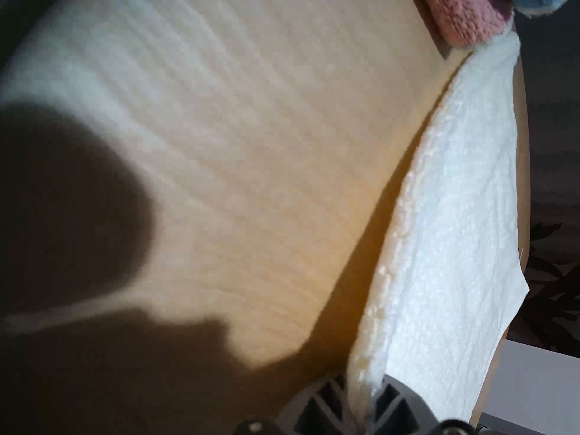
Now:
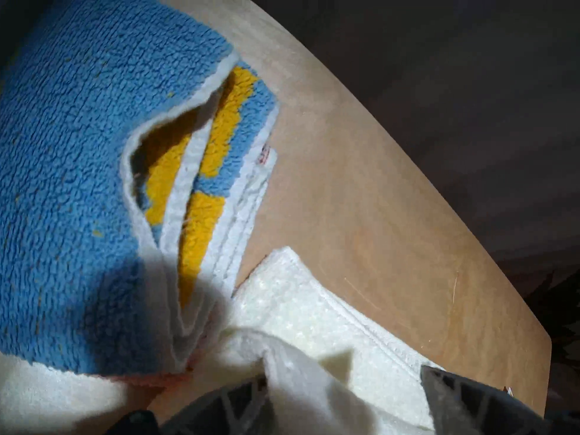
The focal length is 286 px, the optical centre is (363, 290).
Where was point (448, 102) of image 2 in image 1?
hidden
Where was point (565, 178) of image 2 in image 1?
[559, 135]
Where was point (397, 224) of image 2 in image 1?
hidden
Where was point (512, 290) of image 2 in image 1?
[530, 187]
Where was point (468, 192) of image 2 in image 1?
hidden
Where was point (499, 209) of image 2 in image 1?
hidden
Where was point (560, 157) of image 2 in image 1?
[562, 115]
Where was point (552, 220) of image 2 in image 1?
[533, 171]
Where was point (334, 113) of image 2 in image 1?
out of view
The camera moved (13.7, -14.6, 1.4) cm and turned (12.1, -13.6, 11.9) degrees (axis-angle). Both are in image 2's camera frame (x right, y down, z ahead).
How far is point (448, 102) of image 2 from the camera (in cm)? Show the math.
Match in image 1: hidden, so can't triangulate
Depth ≈ 68.5 cm
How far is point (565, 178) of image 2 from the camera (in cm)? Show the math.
Match in image 1: (559, 135)
Lens distortion: too large to triangulate
Depth ≈ 72.8 cm
